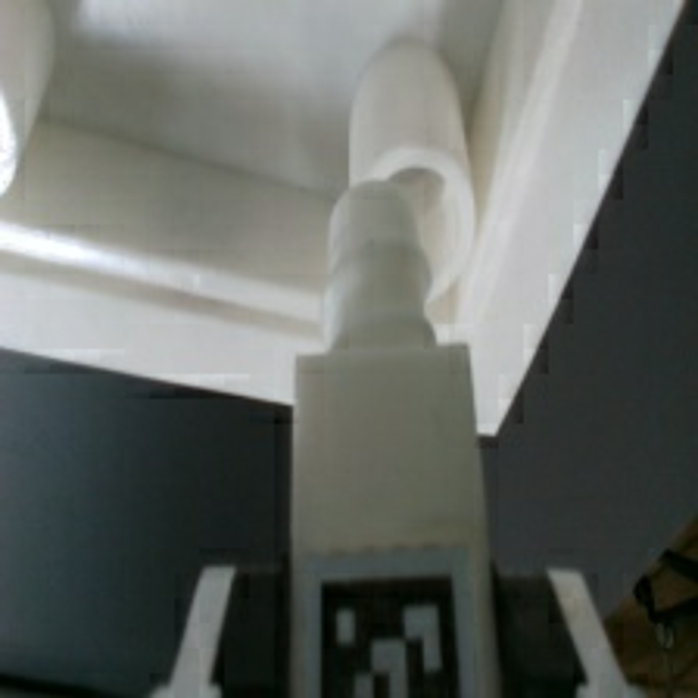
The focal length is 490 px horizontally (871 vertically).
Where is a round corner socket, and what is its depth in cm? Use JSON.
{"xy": [409, 132], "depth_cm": 12.2}
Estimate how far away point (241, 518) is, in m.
0.251
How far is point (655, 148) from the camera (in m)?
0.153
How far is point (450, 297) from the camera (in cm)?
15.0
